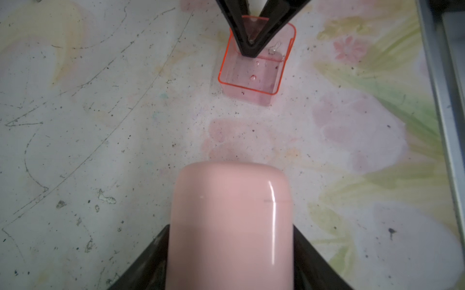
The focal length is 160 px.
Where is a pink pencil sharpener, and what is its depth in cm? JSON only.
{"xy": [249, 77], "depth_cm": 16.4}
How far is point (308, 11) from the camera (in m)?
0.171
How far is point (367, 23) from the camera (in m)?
0.160
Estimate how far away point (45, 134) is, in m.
0.179
